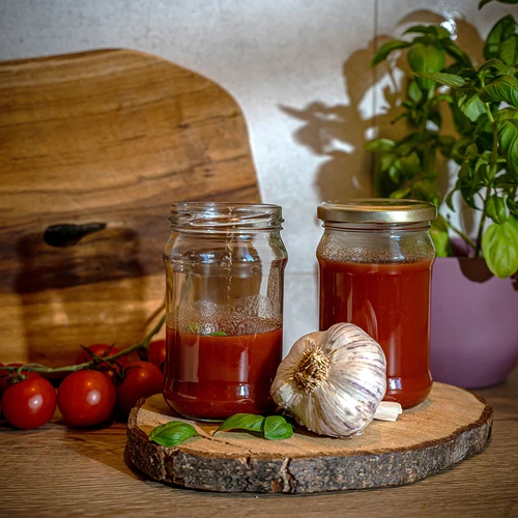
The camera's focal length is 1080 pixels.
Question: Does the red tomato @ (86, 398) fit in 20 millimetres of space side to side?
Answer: no

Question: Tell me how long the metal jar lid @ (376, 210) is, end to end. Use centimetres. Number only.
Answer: 6.8

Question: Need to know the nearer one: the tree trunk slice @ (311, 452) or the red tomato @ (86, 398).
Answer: tree trunk slice

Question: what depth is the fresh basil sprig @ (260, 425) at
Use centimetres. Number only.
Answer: 59.2

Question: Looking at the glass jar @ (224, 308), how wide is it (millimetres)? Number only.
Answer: 65

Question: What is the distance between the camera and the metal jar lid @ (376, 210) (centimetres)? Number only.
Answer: 61.0

